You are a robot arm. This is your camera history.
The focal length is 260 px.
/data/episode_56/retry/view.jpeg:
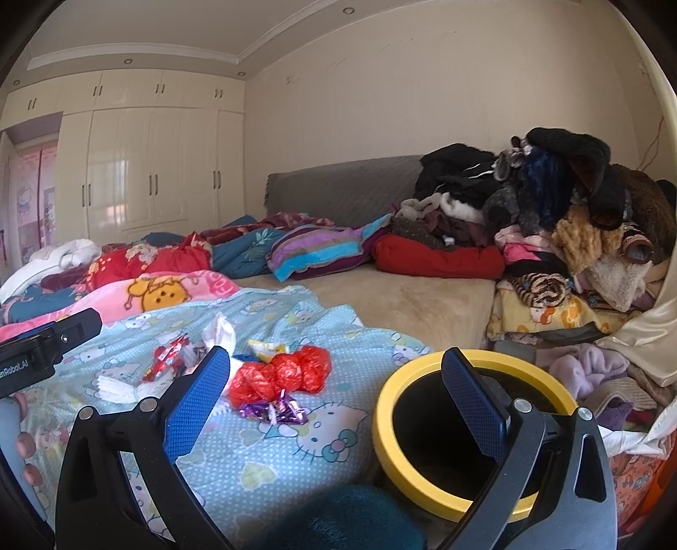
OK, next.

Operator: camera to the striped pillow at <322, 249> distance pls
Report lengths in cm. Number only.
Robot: 95.6
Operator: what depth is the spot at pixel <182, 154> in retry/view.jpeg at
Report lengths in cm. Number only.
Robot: 231.9
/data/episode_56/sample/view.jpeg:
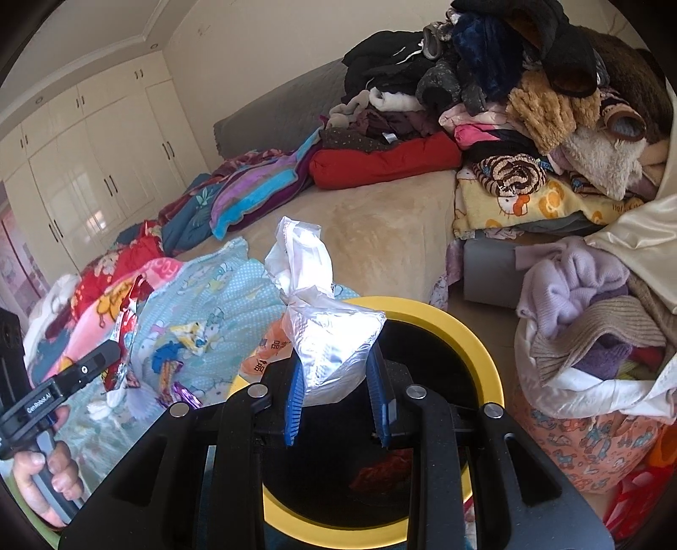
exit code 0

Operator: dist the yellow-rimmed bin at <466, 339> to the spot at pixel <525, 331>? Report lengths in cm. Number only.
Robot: 23.3
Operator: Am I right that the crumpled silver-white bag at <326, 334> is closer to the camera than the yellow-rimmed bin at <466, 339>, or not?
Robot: yes
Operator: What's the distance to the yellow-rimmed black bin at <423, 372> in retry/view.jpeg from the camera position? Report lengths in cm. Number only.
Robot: 32.9
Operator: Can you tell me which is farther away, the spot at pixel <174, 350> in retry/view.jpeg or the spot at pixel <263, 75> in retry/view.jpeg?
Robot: spot at pixel <263, 75> in retry/view.jpeg
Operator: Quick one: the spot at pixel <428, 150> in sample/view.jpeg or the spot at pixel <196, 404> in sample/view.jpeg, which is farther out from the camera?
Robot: spot at pixel <428, 150> in sample/view.jpeg
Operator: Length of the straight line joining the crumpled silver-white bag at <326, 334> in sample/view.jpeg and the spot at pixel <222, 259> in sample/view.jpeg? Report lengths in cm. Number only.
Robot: 64.6
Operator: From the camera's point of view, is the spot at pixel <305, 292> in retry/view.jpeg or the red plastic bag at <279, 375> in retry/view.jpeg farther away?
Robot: spot at pixel <305, 292> in retry/view.jpeg
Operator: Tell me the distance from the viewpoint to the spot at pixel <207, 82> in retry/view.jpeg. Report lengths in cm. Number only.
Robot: 224.2
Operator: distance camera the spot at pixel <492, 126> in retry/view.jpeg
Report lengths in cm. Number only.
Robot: 126.4
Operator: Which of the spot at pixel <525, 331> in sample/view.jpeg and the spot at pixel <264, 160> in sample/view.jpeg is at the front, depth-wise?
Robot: spot at pixel <525, 331> in sample/view.jpeg
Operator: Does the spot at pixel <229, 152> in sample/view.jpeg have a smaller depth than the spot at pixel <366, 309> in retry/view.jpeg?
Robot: no
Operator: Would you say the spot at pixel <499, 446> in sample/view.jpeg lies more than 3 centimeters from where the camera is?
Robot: yes
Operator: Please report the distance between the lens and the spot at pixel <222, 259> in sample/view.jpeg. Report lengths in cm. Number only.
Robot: 66.6
